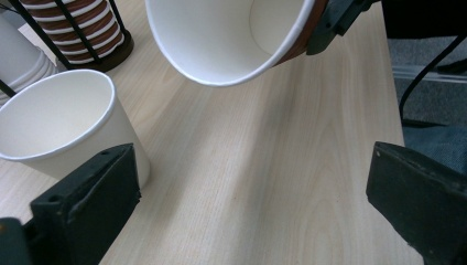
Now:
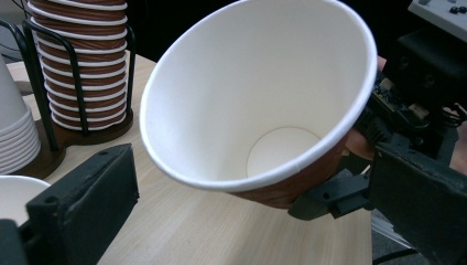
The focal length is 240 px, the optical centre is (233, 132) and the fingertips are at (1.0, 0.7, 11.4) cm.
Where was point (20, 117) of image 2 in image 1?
[37, 59]
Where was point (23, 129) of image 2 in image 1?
[46, 70]
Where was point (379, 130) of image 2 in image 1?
out of view
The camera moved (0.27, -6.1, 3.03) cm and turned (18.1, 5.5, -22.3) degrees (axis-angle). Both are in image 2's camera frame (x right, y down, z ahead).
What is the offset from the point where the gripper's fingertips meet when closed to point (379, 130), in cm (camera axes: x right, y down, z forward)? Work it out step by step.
Same point in image 1: out of view, so can't triangulate
Depth ≈ 15.5 cm
Right of the camera = (x - centre x) · depth / focal length = (379 - 233) · 15.5 / 240 = 9.4 cm
Down from the camera = (y - centre y) · depth / focal length = (130 - 132) · 15.5 / 240 = -0.1 cm
From the fingertips = (right, down, depth) - fingertips = (9.4, -0.1, 15.5) - (1.0, 0.7, 11.4) = (8.4, -0.8, 4.1) cm
Between the fingers? no
